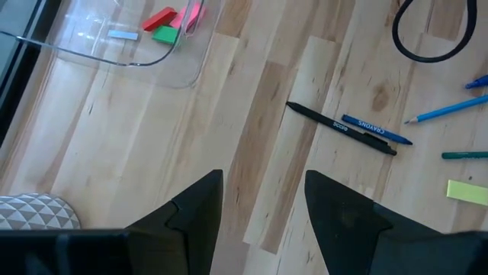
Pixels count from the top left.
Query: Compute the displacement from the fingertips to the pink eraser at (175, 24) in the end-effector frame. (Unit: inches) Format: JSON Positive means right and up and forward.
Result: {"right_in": -4.2, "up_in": 3.5, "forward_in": 10.6}
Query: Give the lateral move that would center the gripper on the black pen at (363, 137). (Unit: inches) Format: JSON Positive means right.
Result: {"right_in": 5.2}
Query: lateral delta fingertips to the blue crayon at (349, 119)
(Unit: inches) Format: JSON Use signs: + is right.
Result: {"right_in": 4.6}
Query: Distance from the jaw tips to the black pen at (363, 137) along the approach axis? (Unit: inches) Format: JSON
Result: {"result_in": 7.3}
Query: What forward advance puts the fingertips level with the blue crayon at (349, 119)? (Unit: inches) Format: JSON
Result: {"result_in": 7.7}
